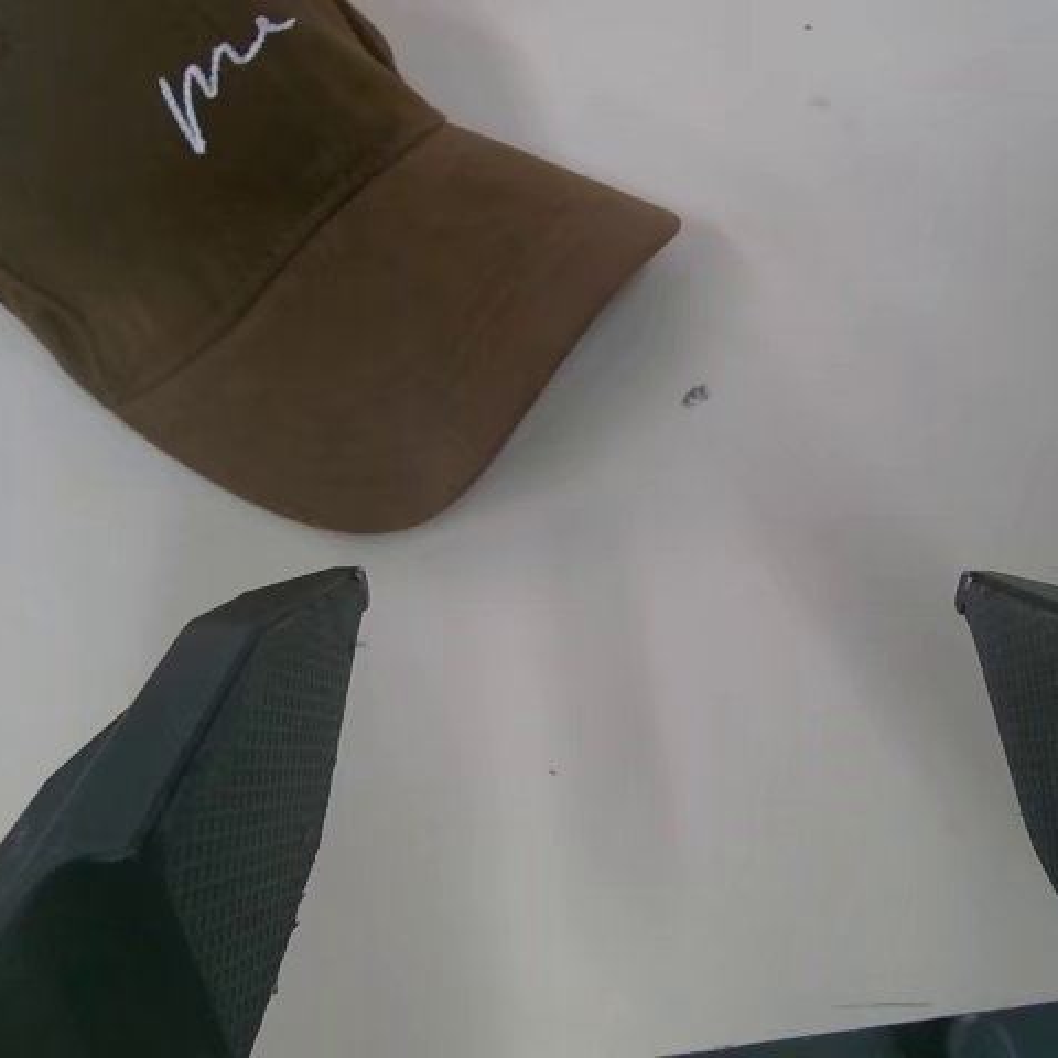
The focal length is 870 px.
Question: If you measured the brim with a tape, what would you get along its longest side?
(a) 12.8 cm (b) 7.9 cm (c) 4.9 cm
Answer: (a) 12.8 cm

